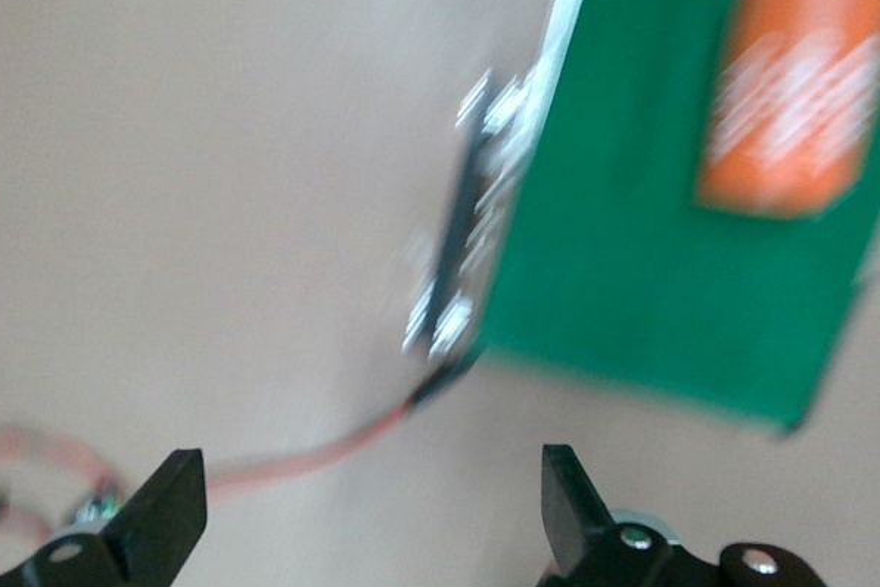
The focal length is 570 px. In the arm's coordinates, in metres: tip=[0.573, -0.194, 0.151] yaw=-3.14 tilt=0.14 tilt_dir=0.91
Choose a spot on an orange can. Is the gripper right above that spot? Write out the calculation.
Orange can: at (789, 98)
Where the gripper would land: (418, 298)
Gap right in the image ~ 0.149 m
Gap up in the image ~ 0.103 m
Image right, in the arm's axes = (cos(yaw), sin(yaw)) = (cos(-3.14), sin(-3.14)) = (-1.000, -0.002)
Image up, in the arm's axes = (-sin(yaw), cos(yaw)) = (0.002, -1.000)
Move = gap right * image right + gap up * image up = 0.149 * (-1.000, -0.002) + 0.103 * (0.002, -1.000) = (-0.149, -0.103) m
Target = tip + move = (0.573, -0.194) + (-0.149, -0.103) = (0.424, -0.297) m
Distance to move = sqrt((-0.149)**2 + (-0.103)**2) = 0.181 m
Lined up (within 0.02 m)? 0.181 >= 0.02, so no
